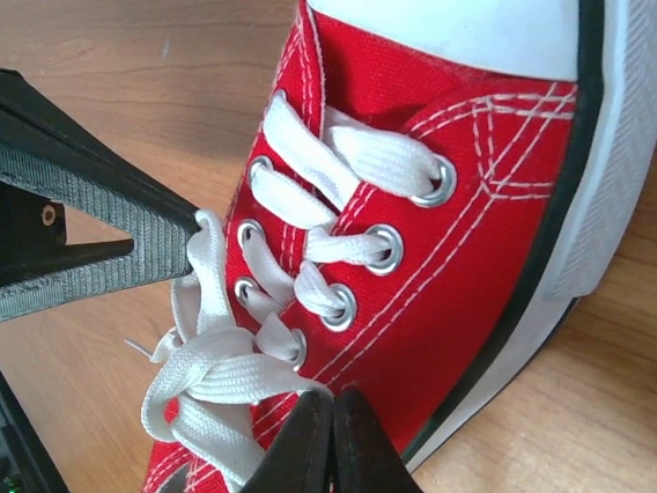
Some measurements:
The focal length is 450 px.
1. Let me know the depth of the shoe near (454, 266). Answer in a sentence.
The estimated depth of the shoe near (454, 266) from the camera is 3.3 inches.
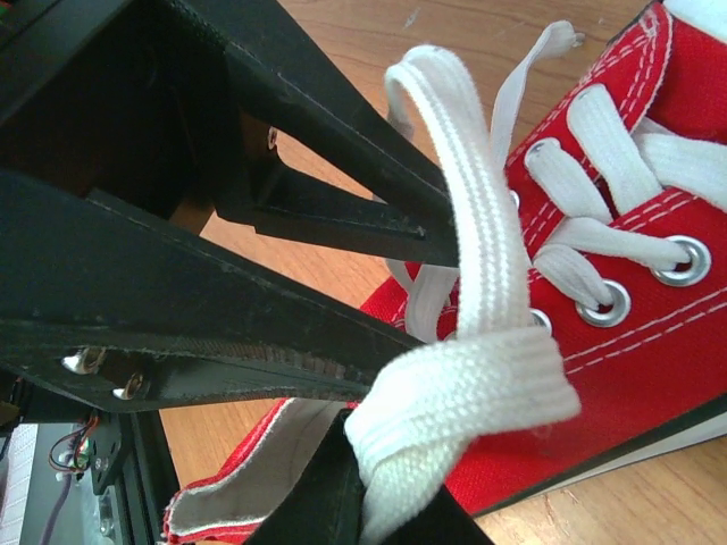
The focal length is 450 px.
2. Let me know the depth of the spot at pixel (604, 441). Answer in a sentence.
The estimated depth of the spot at pixel (604, 441) from the camera is 3.9 inches.
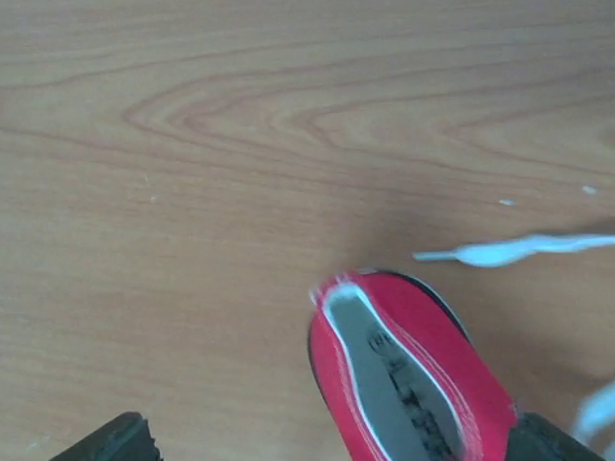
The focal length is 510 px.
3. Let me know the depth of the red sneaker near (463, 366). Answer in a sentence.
The estimated depth of the red sneaker near (463, 366) from the camera is 7.1 inches.
